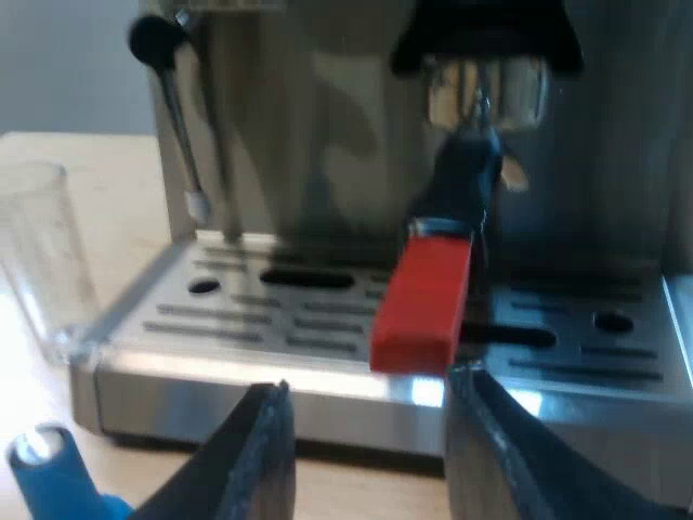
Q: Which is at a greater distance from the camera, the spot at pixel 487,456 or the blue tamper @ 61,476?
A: blue tamper @ 61,476
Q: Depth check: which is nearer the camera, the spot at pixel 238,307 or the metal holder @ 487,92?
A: metal holder @ 487,92
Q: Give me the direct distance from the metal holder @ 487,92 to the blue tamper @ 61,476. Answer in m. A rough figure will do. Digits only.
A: 0.23
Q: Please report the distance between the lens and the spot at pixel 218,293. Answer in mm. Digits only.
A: 377
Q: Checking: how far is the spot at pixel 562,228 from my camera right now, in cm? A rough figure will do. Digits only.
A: 38
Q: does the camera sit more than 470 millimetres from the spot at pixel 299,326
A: no
